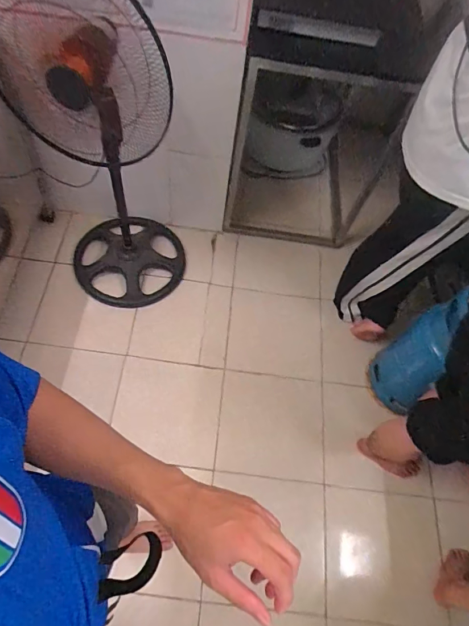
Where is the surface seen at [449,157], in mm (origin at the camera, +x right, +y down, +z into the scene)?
(517, -369, 1041)

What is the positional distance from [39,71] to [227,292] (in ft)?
3.405

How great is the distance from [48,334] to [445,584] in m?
1.627

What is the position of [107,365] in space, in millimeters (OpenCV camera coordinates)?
(-505, 209, 1554)

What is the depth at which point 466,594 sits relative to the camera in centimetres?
121.4

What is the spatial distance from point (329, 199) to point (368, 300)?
0.701 metres

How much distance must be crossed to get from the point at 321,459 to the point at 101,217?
1374 millimetres

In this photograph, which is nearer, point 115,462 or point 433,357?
point 115,462

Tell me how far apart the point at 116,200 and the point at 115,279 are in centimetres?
32.8

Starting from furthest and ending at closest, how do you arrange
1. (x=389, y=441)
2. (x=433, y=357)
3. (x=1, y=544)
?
(x=433, y=357)
(x=389, y=441)
(x=1, y=544)

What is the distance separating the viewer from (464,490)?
5.017ft

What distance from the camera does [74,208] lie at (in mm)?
1767

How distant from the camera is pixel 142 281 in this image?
68.11 inches

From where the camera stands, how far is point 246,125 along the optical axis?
1.679m

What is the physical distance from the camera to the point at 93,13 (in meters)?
1.063

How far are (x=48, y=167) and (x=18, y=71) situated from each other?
54.3 centimetres

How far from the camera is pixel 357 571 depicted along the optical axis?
1269 mm

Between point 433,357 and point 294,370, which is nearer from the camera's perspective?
point 433,357

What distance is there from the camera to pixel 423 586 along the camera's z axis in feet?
4.151

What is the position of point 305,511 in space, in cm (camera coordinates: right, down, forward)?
(24.8, 69.4, 137.0)

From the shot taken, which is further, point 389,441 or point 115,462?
point 389,441

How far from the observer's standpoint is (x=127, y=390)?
4.974 ft

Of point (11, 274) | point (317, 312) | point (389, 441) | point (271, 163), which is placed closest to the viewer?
point (389, 441)
